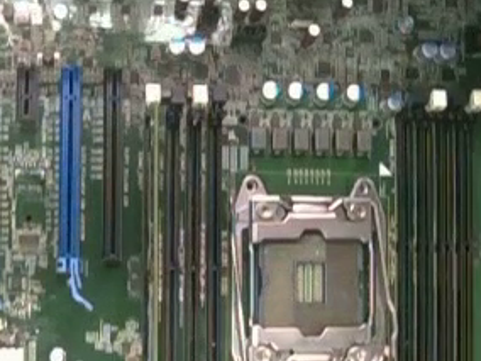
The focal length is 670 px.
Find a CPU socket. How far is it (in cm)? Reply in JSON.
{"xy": [314, 311], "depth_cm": 32.3}
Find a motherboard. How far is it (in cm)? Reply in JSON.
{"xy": [168, 222], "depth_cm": 32.2}
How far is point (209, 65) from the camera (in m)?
0.327
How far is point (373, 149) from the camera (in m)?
0.330
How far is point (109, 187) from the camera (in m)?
0.320
